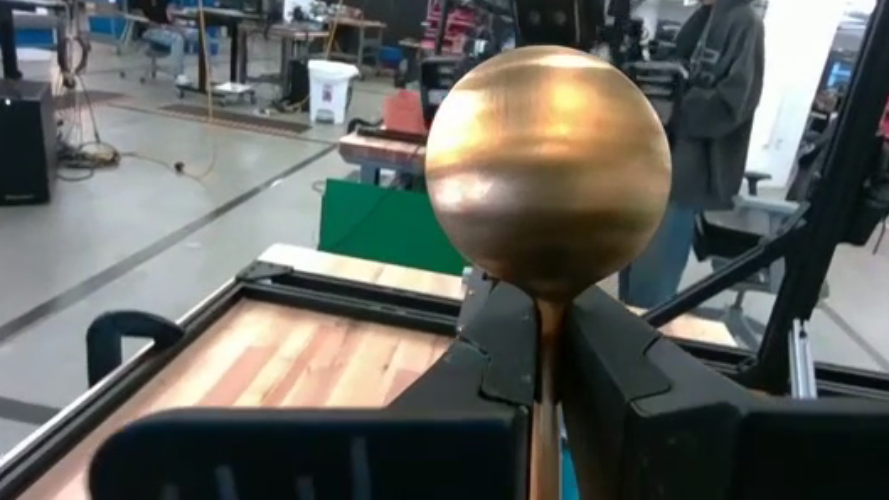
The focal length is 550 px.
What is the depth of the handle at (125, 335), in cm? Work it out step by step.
Actual span ≈ 9.4 cm
Endpoints: (86, 355), (162, 317)
Span in the image = √((162 − 86)² + (355 − 317)²) = 85 px
Distance = focal length × actual span ÷ span in the image = 550 × 9.4 ÷ 85 = 60.8 cm
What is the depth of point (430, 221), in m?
1.75
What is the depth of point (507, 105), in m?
0.09
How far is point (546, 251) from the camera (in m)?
0.09
